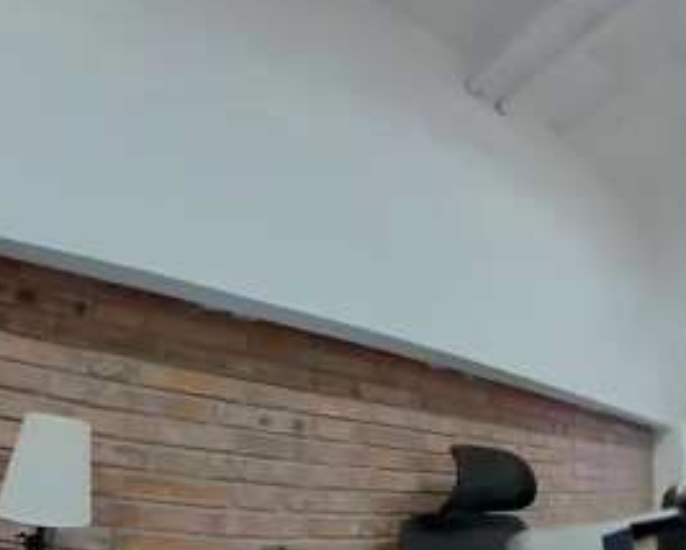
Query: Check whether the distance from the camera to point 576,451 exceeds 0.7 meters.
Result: yes
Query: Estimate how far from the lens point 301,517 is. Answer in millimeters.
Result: Point 301,517 sits about 768 millimeters away.
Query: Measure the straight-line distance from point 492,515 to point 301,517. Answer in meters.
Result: They're about 0.582 meters apart.
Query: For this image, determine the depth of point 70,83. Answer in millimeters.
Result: Point 70,83 sits about 772 millimeters away.
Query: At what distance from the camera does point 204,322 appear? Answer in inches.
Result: Point 204,322 sits about 33.2 inches away.
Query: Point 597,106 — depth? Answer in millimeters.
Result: 2172 millimeters from the camera.
